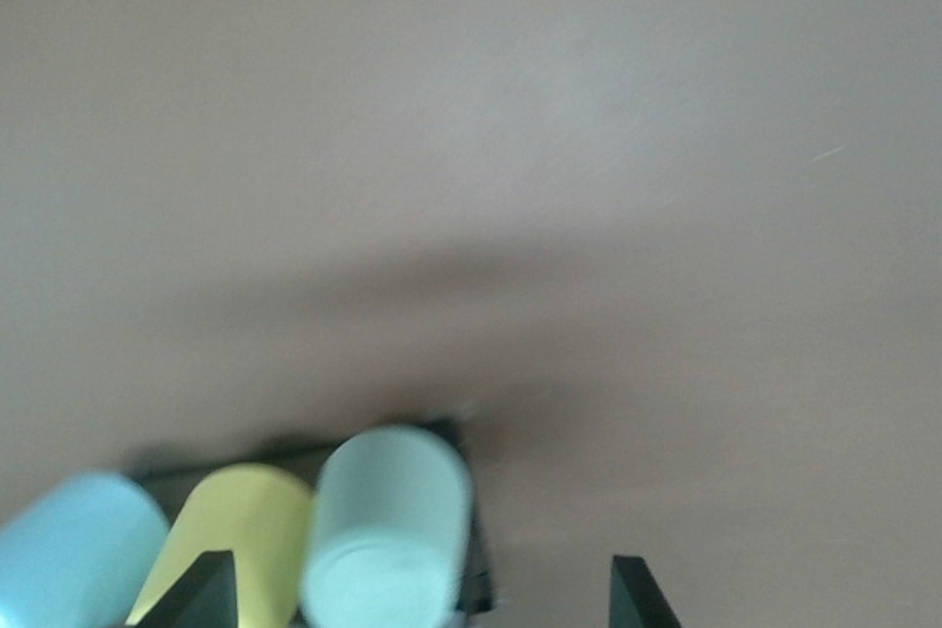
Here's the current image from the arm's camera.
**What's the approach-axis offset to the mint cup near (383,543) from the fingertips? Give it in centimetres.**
about 7.9 centimetres

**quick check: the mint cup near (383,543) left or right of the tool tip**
left

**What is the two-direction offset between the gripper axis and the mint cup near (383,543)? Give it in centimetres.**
2.2 centimetres to the left; 2.9 centimetres down

